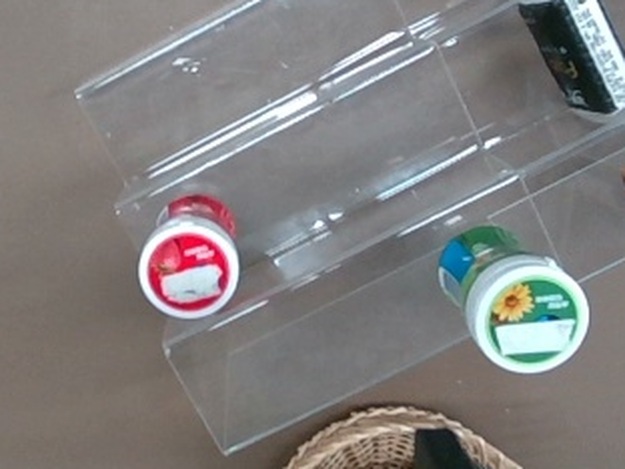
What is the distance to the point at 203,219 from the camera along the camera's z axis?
427 mm

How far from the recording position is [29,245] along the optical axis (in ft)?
1.91

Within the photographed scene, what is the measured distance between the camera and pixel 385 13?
55.6 cm

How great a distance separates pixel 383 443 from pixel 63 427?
24.9 centimetres

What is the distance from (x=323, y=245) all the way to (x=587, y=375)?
23.2 cm

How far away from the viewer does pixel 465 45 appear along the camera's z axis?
0.57 m

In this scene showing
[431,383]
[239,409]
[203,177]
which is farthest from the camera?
[431,383]

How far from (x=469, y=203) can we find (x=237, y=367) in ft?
0.61

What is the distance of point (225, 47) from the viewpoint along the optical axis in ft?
1.82

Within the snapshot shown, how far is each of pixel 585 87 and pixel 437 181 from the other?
0.14 meters

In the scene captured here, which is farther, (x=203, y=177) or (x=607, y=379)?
(x=607, y=379)

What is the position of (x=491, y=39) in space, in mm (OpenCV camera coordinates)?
(128, -140, 570)

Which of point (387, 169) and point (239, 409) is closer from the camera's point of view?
point (239, 409)

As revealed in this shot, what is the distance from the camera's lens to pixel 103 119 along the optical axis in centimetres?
56.2

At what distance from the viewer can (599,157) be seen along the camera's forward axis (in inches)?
20.71

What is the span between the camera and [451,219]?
1.640 ft

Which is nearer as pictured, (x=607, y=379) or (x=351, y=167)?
(x=351, y=167)

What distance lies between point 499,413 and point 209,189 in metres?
0.28

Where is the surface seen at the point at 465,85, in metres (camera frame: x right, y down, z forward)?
(0.111, -0.109, 0.580)

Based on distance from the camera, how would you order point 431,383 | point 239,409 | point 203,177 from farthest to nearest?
point 431,383 > point 203,177 > point 239,409

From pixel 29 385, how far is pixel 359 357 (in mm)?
263

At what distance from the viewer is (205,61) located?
556 millimetres

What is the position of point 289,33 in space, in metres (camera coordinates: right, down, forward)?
(-0.016, -0.143, 0.555)
